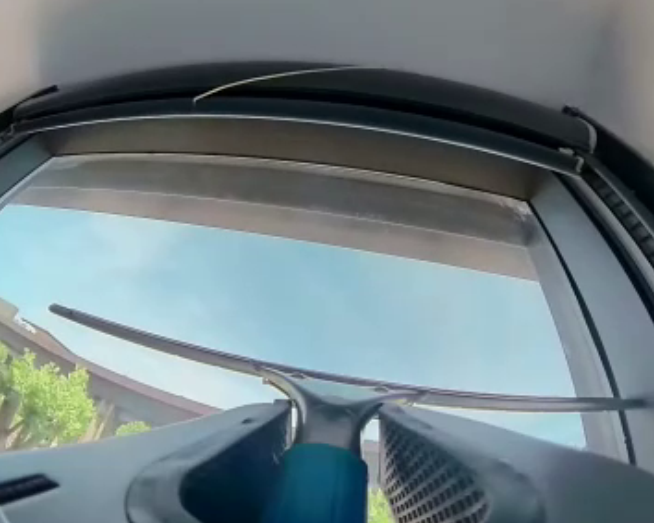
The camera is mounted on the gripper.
Please tell me the depth of the surface at (96,104) as seen from the camera. Round it.
10 inches
Please tell me the depth of the surface at (427,122) as seen from the camera. Round it.
9 inches
Please tell me the depth of the surface at (215,45) as seen from the camera. Round it.
12 inches
